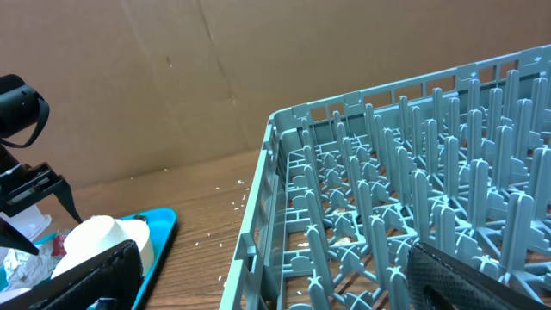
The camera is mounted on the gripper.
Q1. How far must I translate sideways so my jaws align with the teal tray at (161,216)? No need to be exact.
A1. left: 19 cm

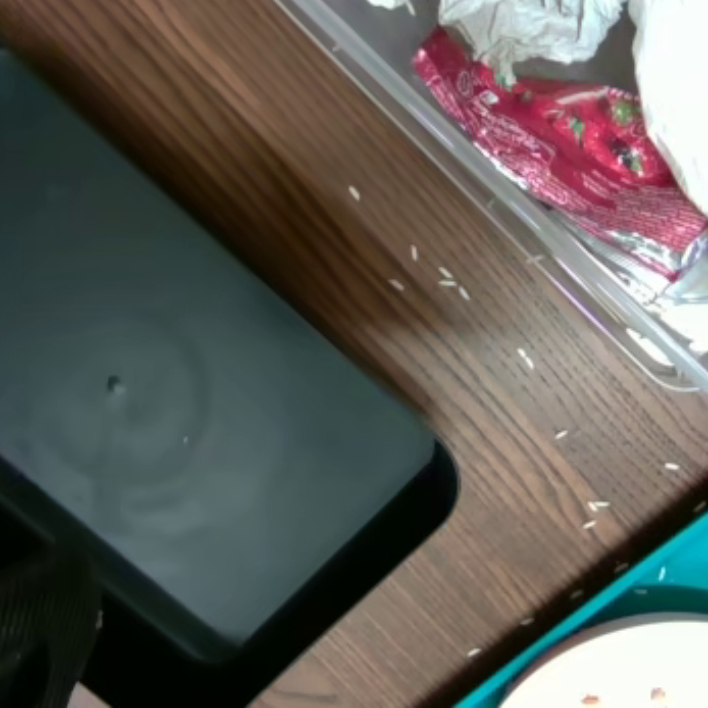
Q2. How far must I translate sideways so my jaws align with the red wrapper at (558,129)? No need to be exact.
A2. right: 5 cm

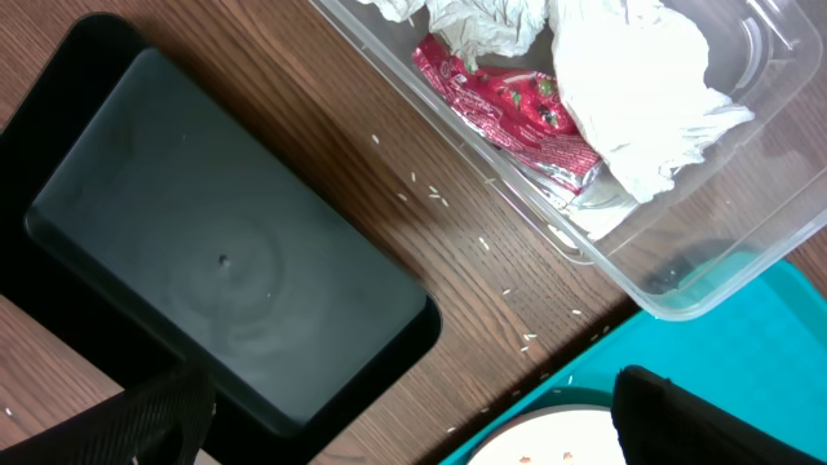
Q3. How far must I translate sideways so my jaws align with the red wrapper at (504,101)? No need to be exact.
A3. right: 5 cm

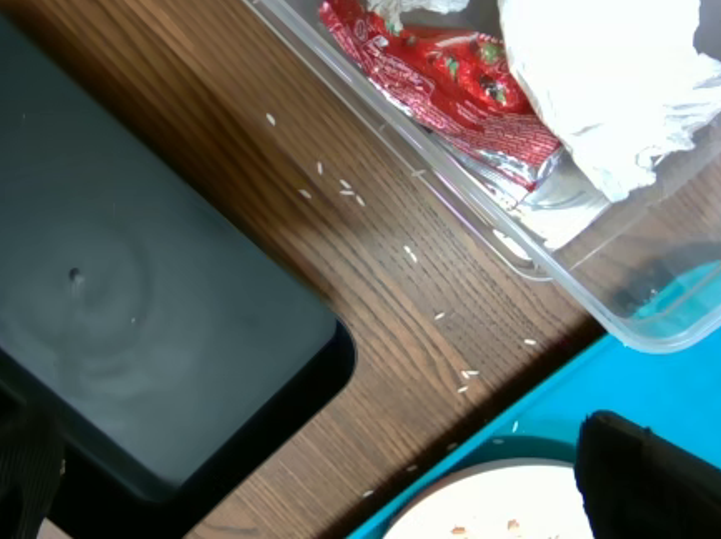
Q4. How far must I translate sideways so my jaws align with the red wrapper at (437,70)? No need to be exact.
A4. right: 5 cm

